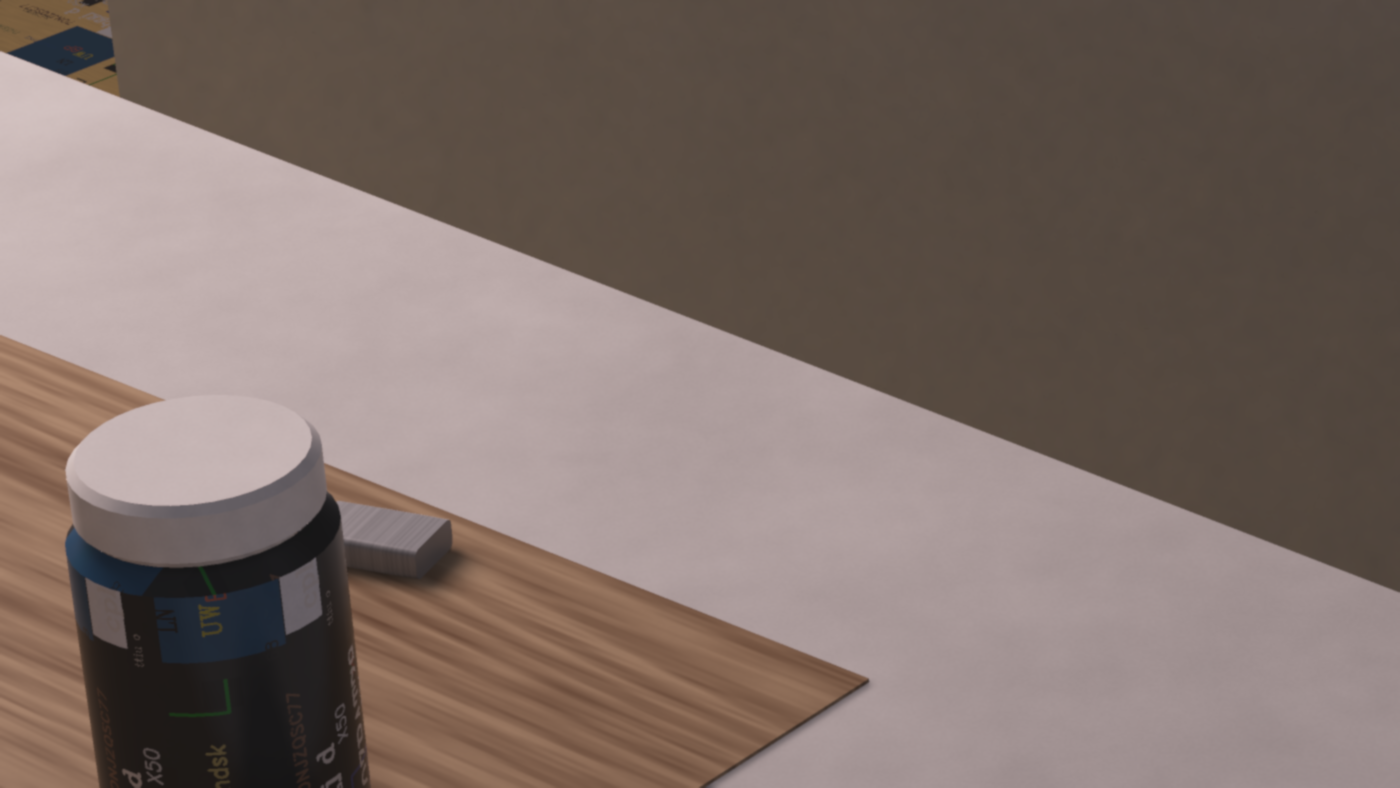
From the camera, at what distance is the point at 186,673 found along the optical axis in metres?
0.95

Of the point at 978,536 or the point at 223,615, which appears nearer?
the point at 223,615

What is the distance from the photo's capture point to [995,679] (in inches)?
41.06

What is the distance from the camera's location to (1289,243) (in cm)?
137.6

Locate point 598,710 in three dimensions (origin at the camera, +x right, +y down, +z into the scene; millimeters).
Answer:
(-24, 74, 1039)

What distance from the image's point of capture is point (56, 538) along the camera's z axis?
113.2 centimetres

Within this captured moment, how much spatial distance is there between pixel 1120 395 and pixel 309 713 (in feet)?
1.79

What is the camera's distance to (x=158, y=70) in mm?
1797

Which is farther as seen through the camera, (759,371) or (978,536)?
(759,371)

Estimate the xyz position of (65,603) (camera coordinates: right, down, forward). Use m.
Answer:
(-0.158, 0.052, 1.101)

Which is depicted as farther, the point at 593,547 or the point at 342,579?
the point at 593,547

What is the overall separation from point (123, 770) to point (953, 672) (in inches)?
7.98

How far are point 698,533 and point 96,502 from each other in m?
0.22

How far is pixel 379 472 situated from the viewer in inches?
45.53

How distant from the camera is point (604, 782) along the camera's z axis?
1.01 meters

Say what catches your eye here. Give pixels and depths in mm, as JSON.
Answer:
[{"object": "plug", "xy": [393, 540], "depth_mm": 1103}]

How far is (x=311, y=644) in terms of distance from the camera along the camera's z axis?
37.77 inches

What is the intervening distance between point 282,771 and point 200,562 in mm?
55
